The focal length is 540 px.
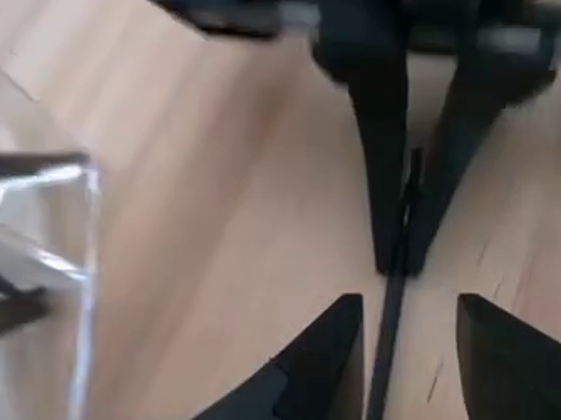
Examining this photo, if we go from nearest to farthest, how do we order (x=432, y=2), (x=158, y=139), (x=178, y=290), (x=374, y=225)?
(x=432, y=2), (x=374, y=225), (x=178, y=290), (x=158, y=139)

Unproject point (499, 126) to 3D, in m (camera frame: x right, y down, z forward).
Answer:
(0.087, -0.033, 0.205)

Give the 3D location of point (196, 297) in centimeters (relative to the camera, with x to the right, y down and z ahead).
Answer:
(-3.0, 3.2, 20.7)

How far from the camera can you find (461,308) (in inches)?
3.80

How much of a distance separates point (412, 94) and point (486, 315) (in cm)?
15.1

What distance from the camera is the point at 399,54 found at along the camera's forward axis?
17.6 centimetres

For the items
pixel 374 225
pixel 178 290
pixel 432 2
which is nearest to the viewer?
pixel 432 2

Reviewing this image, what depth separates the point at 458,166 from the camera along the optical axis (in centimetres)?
17.7

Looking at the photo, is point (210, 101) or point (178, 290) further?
point (210, 101)

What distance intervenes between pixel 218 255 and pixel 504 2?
13.4 cm

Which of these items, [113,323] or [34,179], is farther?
[34,179]

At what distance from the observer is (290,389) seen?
6.7cm

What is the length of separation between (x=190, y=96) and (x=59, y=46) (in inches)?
3.10

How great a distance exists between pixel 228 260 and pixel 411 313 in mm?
72

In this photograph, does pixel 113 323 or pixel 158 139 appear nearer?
pixel 113 323

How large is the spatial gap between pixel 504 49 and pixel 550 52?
0.015 meters

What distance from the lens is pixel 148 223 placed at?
226mm

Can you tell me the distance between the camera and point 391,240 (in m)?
0.185

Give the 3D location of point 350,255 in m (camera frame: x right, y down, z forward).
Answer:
(0.026, 0.017, 0.199)

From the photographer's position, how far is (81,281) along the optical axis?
0.222 metres

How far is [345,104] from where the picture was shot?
0.744 feet

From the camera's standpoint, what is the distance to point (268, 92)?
239 mm
